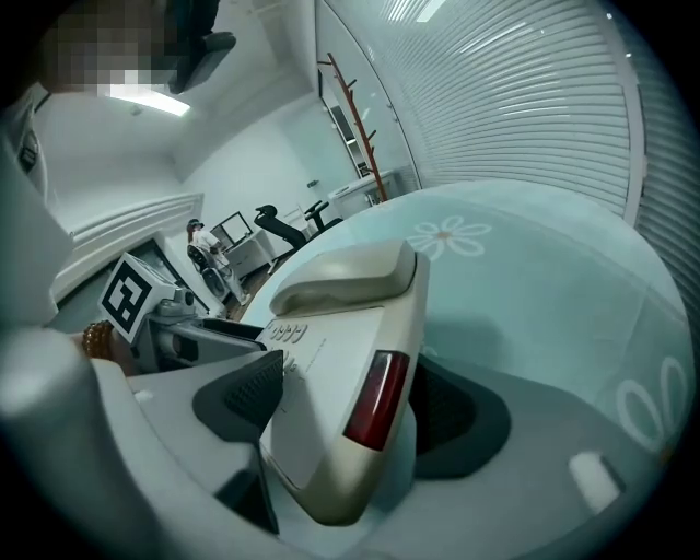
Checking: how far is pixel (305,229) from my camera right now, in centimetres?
281 cm
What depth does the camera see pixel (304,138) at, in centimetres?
232 cm
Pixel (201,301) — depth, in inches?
102 in
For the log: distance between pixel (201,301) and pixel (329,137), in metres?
3.89 m
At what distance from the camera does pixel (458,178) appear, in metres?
0.66 m
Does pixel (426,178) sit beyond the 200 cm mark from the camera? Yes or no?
no
